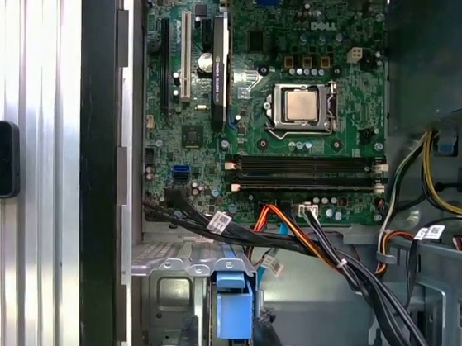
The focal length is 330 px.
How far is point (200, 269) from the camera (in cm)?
19.3
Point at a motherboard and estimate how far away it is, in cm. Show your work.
Location: (267, 109)
Opposite edges: (145, 113), (386, 113)
Size in the image = 386 - 145 = 241 px
Real size ≈ 24.5 cm
Distance from the camera = focal length * real size / size in the image = 330 * 24.5 / 241 = 33.5 cm
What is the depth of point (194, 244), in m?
0.309
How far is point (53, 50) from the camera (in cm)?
34.4
